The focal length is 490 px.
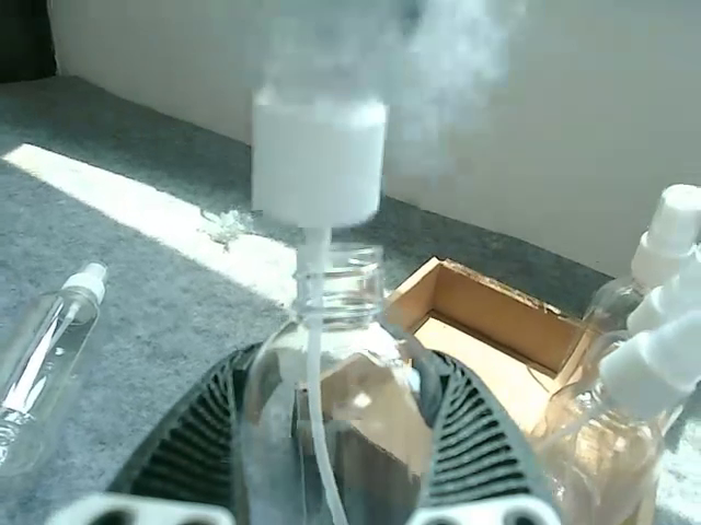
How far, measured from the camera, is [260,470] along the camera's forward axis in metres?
0.098

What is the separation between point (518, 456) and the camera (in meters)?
0.083

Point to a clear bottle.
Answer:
(330, 361)

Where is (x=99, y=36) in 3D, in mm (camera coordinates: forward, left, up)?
(602, 321, 276)

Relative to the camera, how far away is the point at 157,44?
1.863 feet

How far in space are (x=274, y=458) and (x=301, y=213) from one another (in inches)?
1.92

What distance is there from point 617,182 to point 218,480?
41.0cm

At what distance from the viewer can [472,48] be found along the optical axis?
0.411 meters

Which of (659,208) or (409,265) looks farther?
(409,265)

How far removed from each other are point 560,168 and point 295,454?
1.281ft

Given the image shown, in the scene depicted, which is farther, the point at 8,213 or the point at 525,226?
the point at 525,226

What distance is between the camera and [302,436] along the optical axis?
0.322 ft

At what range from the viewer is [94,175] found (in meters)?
0.452

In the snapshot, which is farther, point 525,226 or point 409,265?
point 525,226

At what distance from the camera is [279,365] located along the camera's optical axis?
101 millimetres

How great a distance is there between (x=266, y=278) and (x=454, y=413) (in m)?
0.281

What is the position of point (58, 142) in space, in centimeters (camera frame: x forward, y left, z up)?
(49.5, 30.4, 12.0)

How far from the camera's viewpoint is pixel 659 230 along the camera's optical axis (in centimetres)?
21.5
